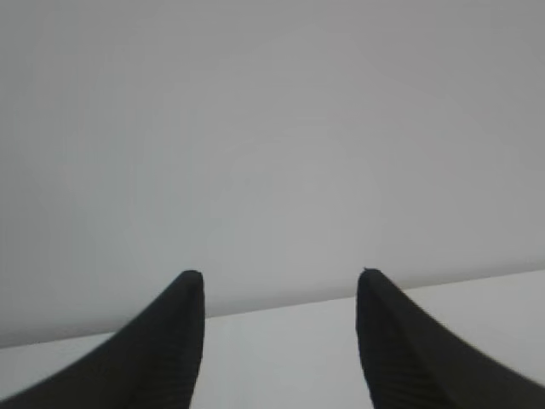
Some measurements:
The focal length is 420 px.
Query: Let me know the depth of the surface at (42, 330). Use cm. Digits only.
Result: 58.3
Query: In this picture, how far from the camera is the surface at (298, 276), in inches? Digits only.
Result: 23.1
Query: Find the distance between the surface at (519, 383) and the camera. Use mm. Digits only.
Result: 66
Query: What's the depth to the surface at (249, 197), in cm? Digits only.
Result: 51.3
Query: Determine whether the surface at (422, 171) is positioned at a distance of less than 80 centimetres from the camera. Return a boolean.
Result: True
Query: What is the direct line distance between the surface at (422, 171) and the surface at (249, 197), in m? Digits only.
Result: 0.217
